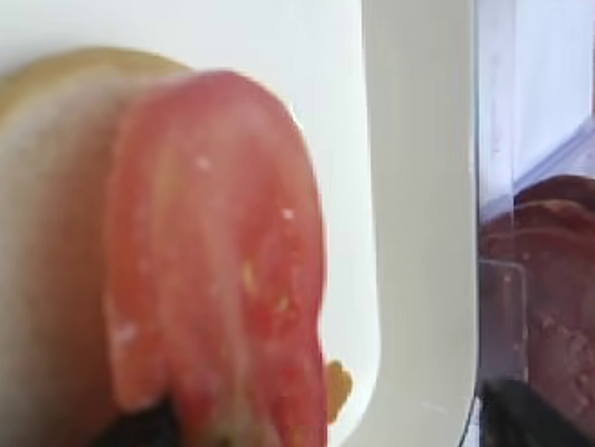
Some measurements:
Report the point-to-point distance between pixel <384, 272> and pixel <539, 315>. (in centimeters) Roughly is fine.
4 centimeters or so.
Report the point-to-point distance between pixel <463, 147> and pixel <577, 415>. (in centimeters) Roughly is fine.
8 centimeters or so.
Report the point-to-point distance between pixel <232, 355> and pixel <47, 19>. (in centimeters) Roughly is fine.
6 centimeters or so.
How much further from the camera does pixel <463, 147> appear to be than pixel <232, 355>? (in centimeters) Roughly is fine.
Depth difference is 9 centimeters.
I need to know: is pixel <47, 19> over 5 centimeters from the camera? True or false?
True.
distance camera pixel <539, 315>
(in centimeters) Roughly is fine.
Its depth is about 23 centimeters.
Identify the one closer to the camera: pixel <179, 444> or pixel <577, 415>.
Pixel <179, 444> is closer.
